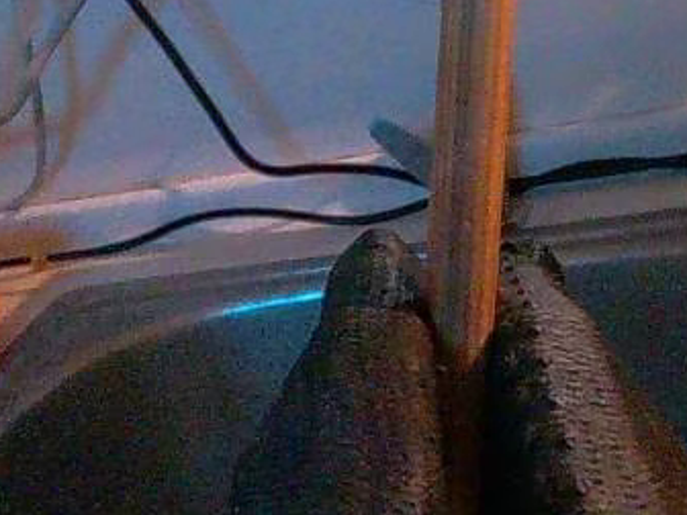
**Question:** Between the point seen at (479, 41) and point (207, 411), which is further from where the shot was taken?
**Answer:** point (207, 411)

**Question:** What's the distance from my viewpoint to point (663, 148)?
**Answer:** 470 mm

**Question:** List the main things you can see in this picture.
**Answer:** Two gripper fingers, an upright orange-brown strip, black cables, a dark surface with a curved rim, a blue streak of light and a pale background.

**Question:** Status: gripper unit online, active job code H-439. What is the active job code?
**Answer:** H-439

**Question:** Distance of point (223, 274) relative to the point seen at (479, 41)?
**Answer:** 411 mm

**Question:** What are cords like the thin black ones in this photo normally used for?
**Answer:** Cords like these are normally used to carry electrical power or signals.

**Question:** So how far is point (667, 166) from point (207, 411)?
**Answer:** 295 mm

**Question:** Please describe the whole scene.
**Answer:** Two dark, textured gripper fingers reach up from the bottom of a grainy, dimly lit view, with an upright orange-brown strip between them. Behind them is a dark surface with a pale curved rim and a bright blue streak of light. Black cables run across a pale bluish background.

